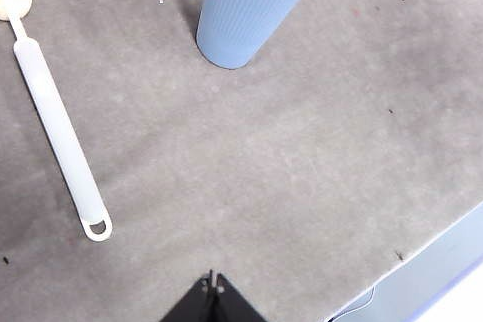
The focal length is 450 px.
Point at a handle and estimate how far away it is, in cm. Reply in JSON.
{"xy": [75, 167], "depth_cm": 32.9}
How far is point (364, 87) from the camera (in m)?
0.48
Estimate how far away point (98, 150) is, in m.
0.35
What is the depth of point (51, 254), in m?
0.31
